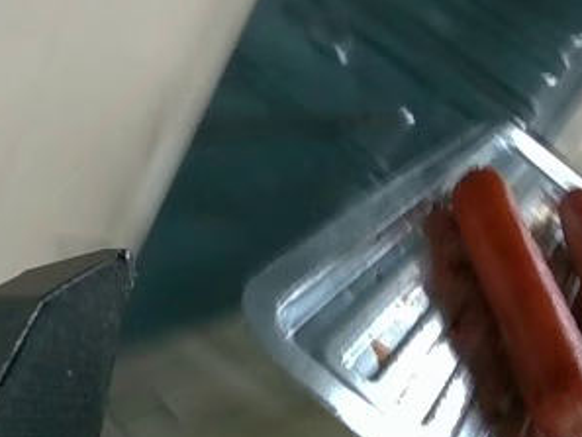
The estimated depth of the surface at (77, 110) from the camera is 11.2 cm.
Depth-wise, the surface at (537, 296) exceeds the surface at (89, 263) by 10.3 cm.
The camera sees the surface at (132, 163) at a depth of 11.4 cm.
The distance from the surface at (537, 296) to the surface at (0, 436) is 15.7 cm.
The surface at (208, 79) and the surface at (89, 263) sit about 3.2 cm from each other.
